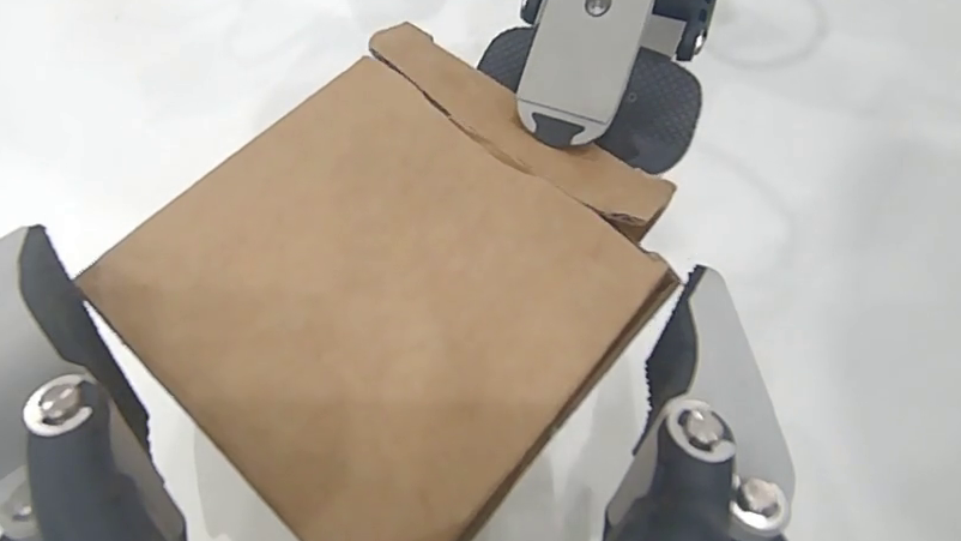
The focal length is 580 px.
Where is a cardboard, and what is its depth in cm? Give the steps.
Position in the image: (394, 293)
Edges: (229, 458), (558, 152)
Apparent span = √((558 - 229)² + (458 - 152)²) = 449 px
Actual span ≈ 9.4 cm
Depth = focal length · actual span / apparent span = 580 · 9.4 / 449 = 12.1 cm
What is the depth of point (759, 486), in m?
0.080
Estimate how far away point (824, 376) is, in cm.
18.1
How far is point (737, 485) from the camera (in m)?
0.080
